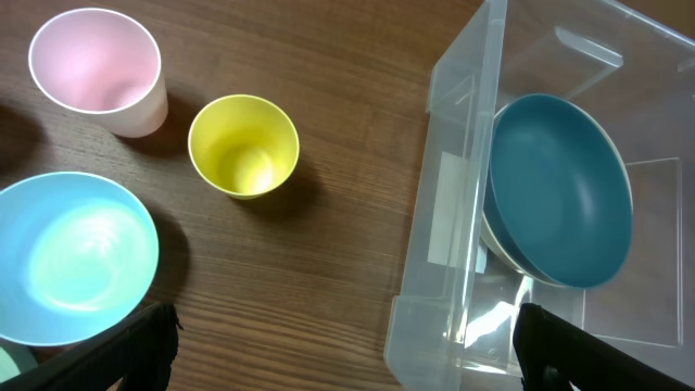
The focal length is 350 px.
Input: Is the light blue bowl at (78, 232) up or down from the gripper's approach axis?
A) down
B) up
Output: A
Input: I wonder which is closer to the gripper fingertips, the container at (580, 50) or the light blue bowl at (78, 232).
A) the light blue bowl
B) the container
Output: A
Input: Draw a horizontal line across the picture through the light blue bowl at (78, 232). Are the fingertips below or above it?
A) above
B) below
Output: B
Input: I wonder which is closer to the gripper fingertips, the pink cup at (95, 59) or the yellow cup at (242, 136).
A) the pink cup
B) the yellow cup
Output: B
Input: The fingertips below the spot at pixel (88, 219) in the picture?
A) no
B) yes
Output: B
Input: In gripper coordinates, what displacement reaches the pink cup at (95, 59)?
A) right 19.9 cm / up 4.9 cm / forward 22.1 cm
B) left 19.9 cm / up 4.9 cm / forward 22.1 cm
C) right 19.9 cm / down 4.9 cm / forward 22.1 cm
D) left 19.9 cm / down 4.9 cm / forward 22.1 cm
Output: B
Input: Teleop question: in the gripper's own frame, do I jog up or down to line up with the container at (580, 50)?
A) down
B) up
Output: B
